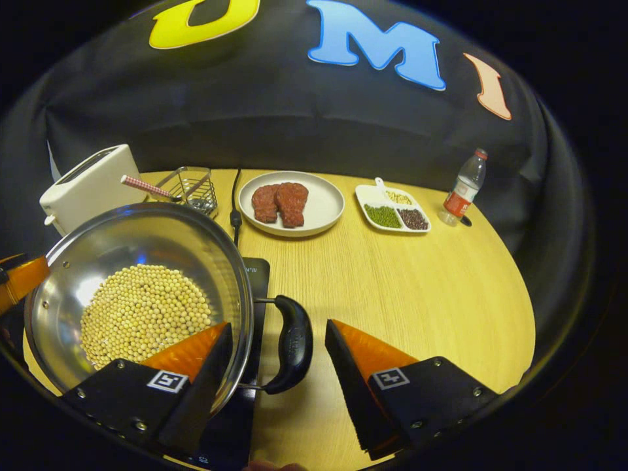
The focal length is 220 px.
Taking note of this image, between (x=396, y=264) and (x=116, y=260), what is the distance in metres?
0.422

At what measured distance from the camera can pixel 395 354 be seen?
0.309 feet

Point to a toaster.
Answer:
(87, 183)

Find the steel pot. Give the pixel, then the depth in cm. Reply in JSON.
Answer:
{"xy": [163, 239], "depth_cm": 19.6}

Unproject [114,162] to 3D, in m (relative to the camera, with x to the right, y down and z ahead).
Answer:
(-0.339, -0.155, 0.219)

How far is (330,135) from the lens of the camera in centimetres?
45.7

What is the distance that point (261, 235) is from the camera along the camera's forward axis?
349 millimetres

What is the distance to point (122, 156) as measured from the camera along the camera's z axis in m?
0.241

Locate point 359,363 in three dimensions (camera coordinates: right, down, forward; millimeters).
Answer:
(27, 74, 89)

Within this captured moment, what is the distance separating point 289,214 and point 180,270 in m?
0.212

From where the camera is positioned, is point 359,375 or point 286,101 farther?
point 286,101

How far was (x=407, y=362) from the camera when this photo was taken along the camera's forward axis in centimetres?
8.4

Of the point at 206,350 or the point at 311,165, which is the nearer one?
the point at 206,350

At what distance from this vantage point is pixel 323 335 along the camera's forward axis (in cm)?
23.8

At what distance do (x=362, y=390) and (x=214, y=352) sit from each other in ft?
0.267

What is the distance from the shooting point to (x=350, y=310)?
0.271m

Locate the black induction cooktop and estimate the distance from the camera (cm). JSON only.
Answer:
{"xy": [258, 278], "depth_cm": 21.4}

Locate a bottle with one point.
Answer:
(464,186)

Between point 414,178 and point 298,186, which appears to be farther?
point 414,178

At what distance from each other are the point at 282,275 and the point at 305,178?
275mm

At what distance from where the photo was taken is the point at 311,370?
20.1 cm
